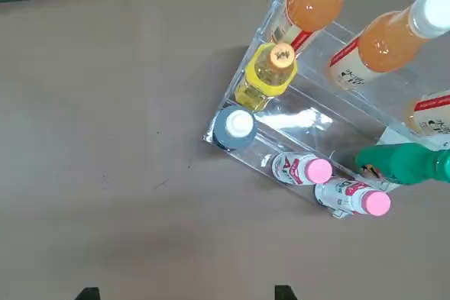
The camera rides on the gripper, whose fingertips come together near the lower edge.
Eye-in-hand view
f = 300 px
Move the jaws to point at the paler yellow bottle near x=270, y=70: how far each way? 84 mm right, 167 mm up.
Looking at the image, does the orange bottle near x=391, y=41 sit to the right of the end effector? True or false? True.
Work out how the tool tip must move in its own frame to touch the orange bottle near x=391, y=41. 202 mm right, 186 mm up, 175 mm forward.
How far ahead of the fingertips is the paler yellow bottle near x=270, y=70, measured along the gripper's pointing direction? 216 mm.
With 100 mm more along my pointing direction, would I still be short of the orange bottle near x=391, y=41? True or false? True.
